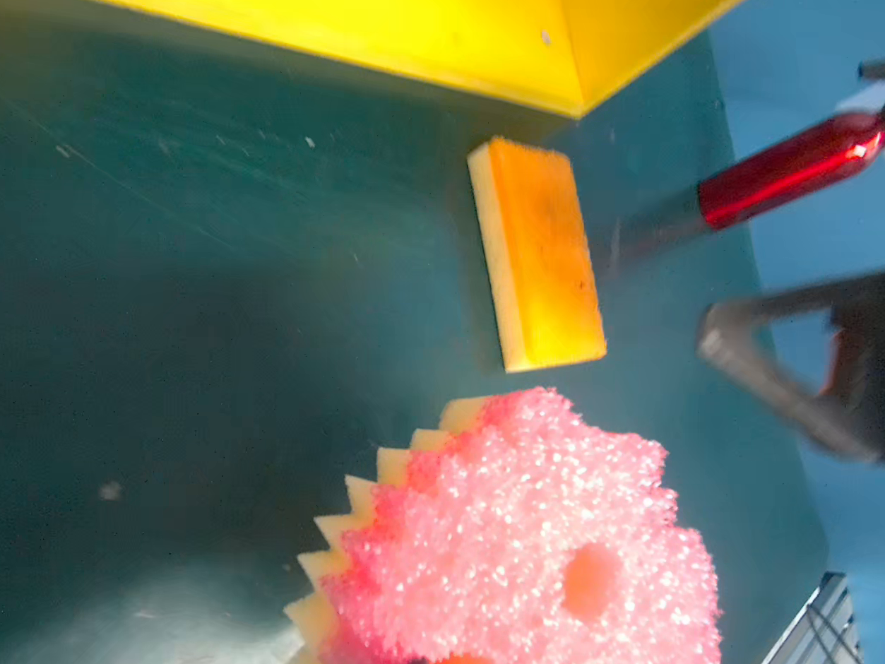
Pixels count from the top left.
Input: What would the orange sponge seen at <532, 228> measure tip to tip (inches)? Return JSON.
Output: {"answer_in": 4.5}
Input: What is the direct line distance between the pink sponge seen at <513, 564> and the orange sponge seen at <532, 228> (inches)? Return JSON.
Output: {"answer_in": 8.1}
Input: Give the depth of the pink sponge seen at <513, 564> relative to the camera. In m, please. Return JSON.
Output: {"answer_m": 0.097}
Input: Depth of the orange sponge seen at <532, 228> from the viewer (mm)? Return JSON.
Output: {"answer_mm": 255}
